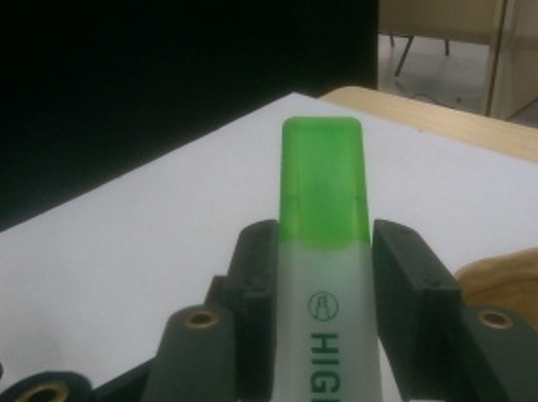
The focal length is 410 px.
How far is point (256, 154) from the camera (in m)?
0.41
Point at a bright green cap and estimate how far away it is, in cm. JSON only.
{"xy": [324, 192], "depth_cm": 9.0}
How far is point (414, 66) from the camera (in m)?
2.25
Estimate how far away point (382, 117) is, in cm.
48.3
